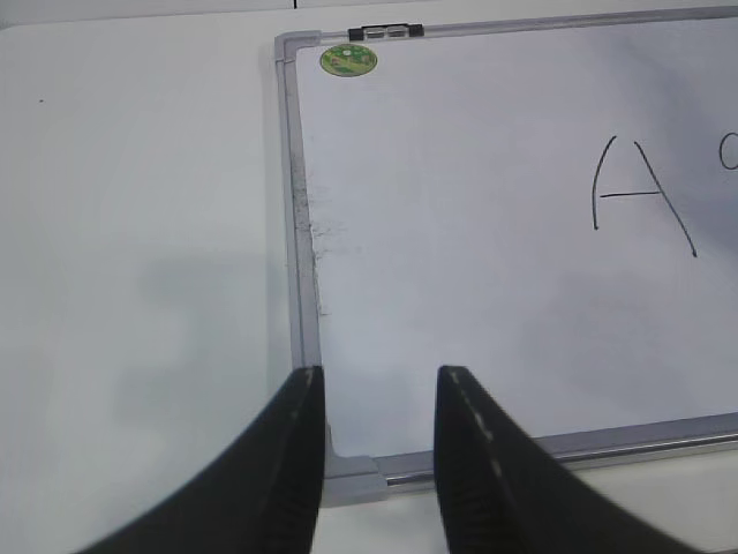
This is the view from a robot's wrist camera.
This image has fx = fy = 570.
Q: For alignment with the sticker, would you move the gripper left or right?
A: left
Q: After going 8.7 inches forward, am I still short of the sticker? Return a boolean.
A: true
